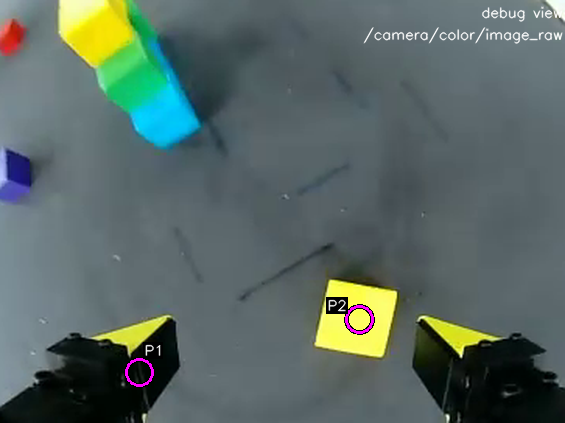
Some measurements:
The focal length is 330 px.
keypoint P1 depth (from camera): 8.0 centimeters
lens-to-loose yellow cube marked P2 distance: 13.1 centimeters
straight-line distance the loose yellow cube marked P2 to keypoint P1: 8.9 centimeters
